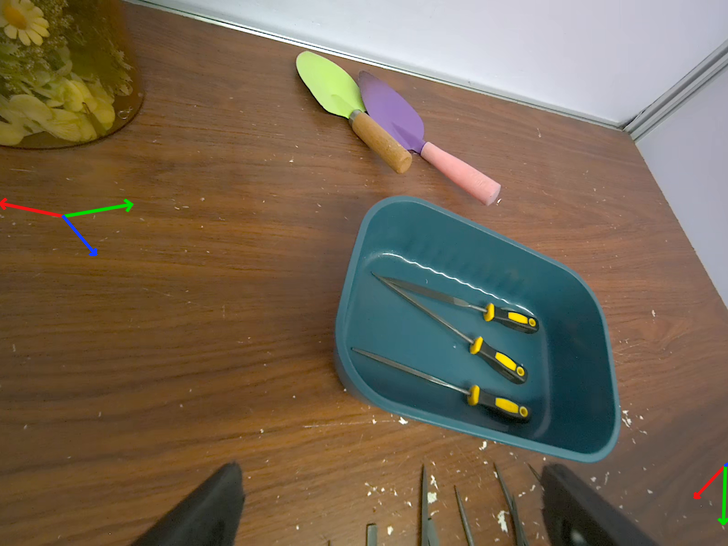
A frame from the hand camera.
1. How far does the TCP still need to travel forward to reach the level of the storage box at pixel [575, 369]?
0.172 m.
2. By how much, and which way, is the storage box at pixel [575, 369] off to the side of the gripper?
Right by 0.181 m.
